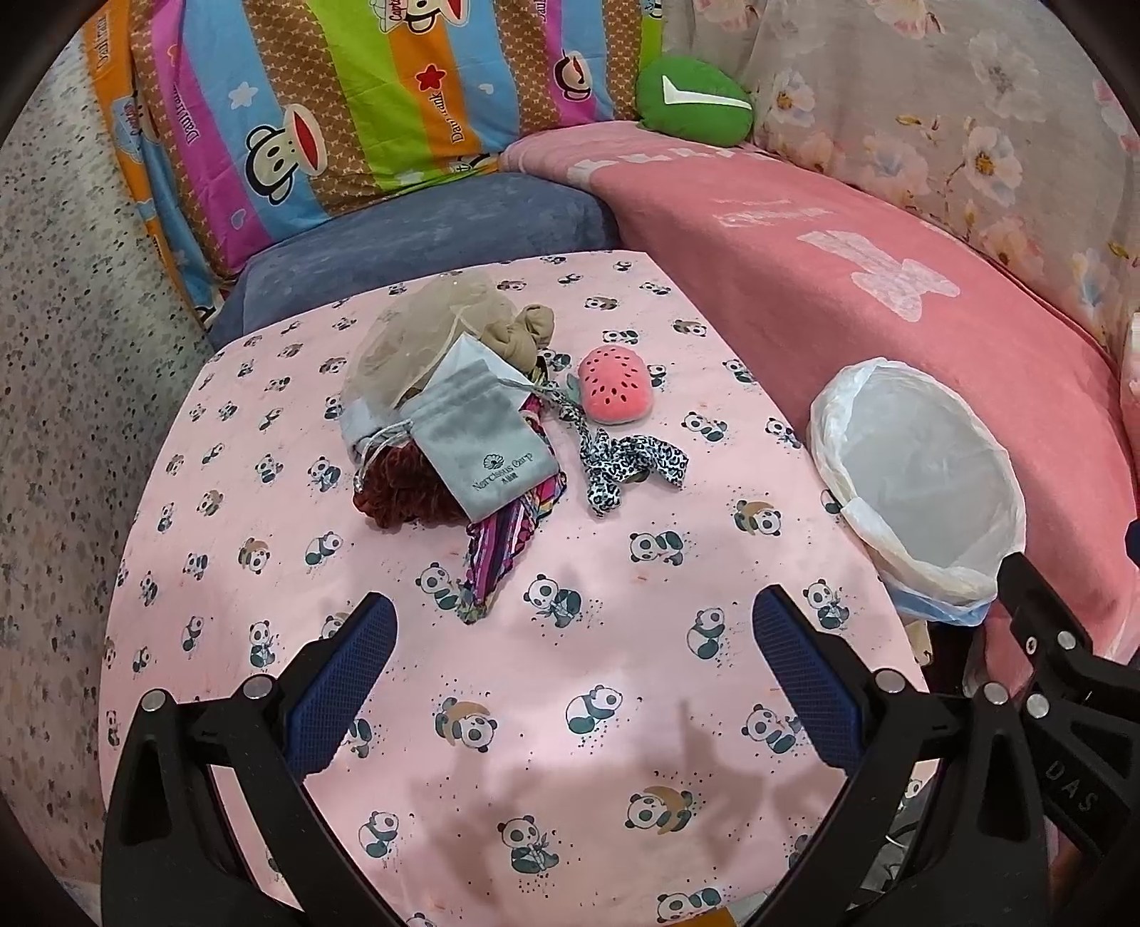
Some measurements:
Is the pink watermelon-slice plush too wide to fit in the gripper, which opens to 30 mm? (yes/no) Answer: yes
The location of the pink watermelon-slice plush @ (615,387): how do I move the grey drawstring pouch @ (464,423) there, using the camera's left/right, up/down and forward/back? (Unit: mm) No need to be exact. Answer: right: 104 mm, up: 31 mm, forward: 43 mm
